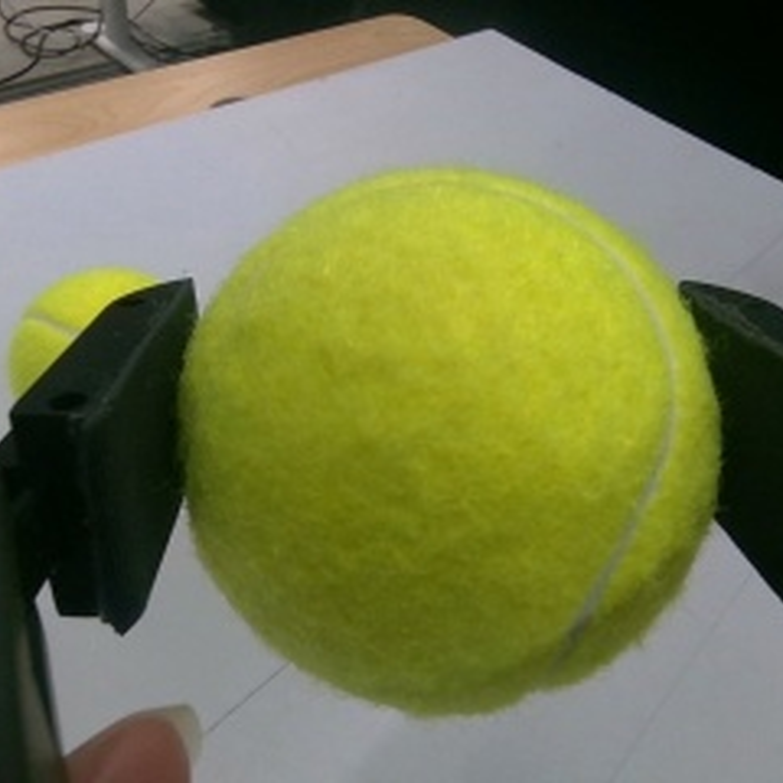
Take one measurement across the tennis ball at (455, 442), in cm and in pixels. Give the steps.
True span ≈ 6.8 cm
Endpoints: (184, 442), (716, 442)
Span in pixels = 716 − 184 = 532 px
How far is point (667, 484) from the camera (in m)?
0.082
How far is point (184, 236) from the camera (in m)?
0.355
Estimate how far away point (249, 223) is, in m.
0.370
